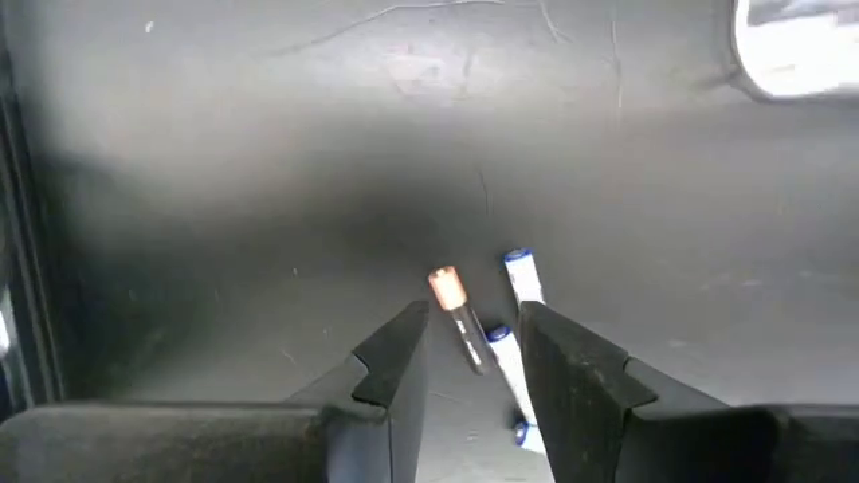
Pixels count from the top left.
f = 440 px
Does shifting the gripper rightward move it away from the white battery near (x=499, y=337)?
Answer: No
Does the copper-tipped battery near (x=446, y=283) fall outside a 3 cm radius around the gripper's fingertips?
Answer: Yes
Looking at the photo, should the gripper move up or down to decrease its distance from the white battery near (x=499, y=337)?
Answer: down
